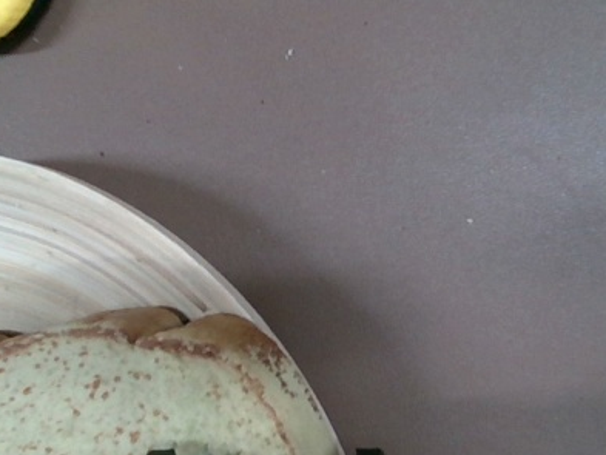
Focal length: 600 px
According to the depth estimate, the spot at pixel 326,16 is 8.2 in from the camera.
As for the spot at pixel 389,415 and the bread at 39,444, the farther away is the spot at pixel 389,415.
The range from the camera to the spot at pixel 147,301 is 6.9 in.
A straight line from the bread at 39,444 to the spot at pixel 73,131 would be 4.3 in long.
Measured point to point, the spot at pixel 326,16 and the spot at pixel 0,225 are 4.9 in apart.
